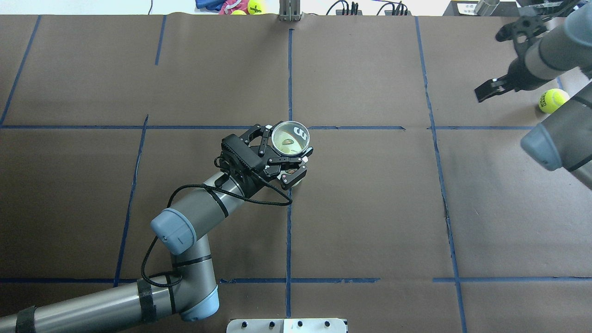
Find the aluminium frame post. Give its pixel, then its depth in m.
(289, 11), 0.994 m
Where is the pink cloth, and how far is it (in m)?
(243, 6), 1.148 m
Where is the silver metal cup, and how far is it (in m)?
(484, 8), 1.067 m
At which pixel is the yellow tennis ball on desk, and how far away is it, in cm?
(255, 7), 112.3 cm
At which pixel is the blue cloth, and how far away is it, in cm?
(217, 4), 116.4 cm
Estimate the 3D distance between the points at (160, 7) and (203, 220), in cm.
99.8
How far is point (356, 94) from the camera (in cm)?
93.8
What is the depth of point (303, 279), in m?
0.759
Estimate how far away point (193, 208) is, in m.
0.539
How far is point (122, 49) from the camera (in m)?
0.985
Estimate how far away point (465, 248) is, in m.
0.789
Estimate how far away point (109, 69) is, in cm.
96.2
